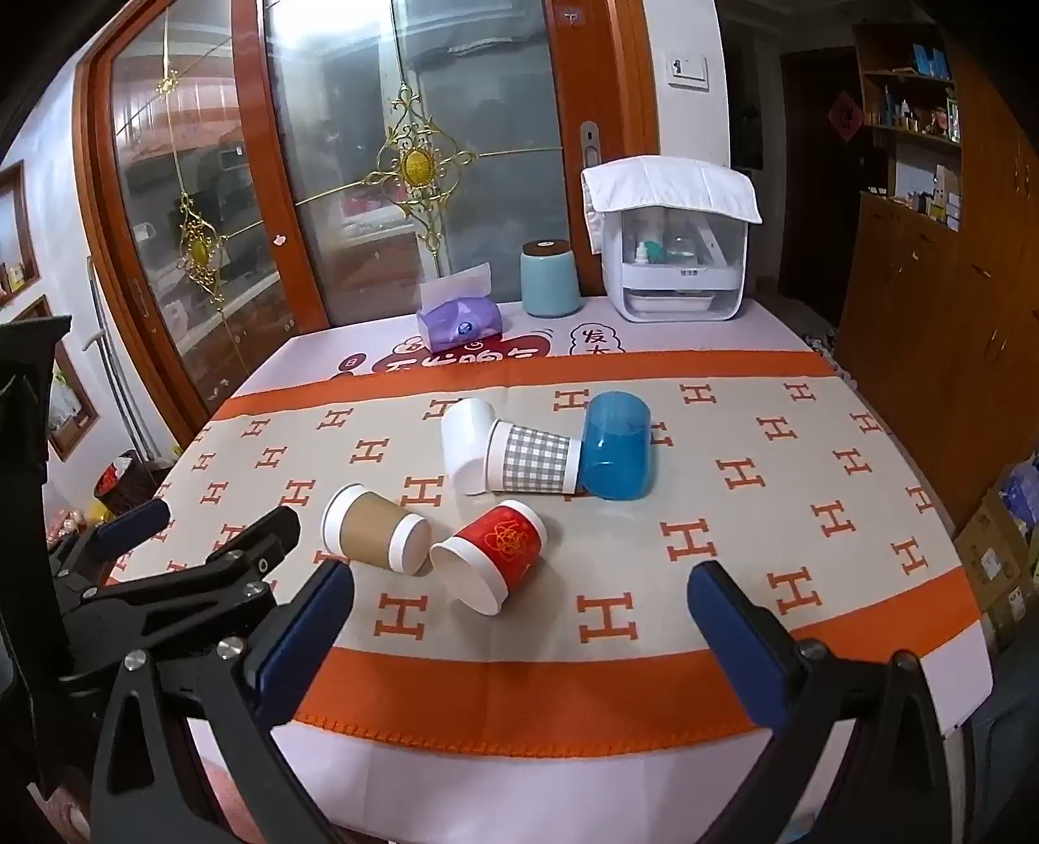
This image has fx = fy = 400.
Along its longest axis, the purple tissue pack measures 0.142 m.
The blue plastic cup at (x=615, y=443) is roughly 0.064 m across.
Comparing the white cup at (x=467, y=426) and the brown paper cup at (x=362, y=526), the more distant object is the white cup.
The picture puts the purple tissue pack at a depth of 0.650 m.
